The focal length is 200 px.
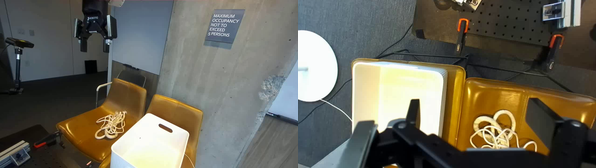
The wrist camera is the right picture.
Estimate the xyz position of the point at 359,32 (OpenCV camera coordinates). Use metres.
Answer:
(-0.684, -0.405, 1.508)

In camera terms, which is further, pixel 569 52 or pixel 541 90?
pixel 541 90

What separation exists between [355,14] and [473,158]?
5.495 ft

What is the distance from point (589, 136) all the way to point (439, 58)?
1.367 meters

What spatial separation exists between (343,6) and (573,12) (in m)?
1.543

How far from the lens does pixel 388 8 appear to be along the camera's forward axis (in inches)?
57.25

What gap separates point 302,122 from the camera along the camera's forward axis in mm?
1701

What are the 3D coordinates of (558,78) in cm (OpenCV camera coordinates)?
(74.2, -3.6, 133.3)

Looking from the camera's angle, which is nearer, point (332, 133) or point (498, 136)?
point (498, 136)

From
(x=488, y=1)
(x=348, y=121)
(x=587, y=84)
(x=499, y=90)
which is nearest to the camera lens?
(x=488, y=1)

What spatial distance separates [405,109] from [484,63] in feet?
2.525

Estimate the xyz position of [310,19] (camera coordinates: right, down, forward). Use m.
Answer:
(-1.095, -0.513, 1.538)

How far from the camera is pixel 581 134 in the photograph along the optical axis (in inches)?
4.31

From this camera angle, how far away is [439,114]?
568 millimetres

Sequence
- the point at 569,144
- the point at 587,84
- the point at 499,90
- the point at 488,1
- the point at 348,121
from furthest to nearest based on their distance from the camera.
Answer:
the point at 348,121
the point at 587,84
the point at 499,90
the point at 488,1
the point at 569,144

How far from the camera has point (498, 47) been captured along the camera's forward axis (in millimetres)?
610

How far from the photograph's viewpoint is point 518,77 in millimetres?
1353

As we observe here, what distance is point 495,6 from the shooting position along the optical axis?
578 mm

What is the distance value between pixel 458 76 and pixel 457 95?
7.2cm

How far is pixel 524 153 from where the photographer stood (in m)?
0.096

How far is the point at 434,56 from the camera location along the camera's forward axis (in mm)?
1438

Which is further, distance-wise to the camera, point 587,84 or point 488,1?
point 587,84

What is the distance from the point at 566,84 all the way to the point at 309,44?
194.5 cm
